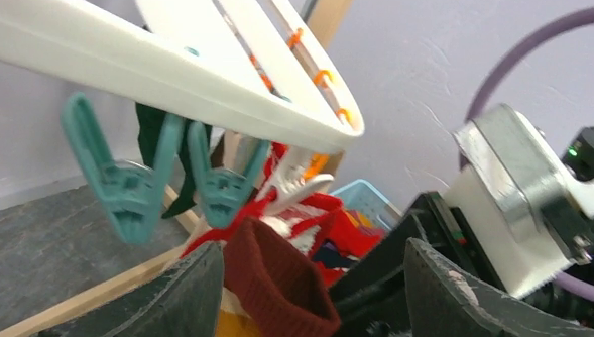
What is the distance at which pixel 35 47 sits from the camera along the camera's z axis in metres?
0.10

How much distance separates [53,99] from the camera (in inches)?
20.78

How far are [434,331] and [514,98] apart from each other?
0.59 m

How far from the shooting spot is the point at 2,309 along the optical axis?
45.2 cm

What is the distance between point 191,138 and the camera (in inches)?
6.05

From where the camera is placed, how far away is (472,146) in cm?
16.0

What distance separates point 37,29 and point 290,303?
14.4cm

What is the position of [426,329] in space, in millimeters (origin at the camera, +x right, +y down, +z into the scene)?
(36, 45, 117)

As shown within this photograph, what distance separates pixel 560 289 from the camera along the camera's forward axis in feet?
0.72

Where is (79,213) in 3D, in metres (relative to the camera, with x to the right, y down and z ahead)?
(-0.281, 0.059, 0.574)

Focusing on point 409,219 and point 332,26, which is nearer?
point 409,219

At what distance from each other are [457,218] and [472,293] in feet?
0.37

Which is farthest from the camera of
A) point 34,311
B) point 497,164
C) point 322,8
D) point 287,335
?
point 34,311

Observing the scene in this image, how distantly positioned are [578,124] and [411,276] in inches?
22.26

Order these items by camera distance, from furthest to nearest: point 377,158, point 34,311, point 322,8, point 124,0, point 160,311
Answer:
point 377,158, point 124,0, point 34,311, point 322,8, point 160,311

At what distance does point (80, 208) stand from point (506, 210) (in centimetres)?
56.5

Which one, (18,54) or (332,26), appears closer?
(18,54)

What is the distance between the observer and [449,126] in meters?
0.68

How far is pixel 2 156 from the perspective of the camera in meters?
0.53

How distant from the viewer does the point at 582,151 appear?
0.21 metres

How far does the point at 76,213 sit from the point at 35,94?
156 mm

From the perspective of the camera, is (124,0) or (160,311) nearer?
(160,311)

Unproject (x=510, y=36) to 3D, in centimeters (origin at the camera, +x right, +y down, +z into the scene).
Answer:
(29.8, -18.3, 60.1)
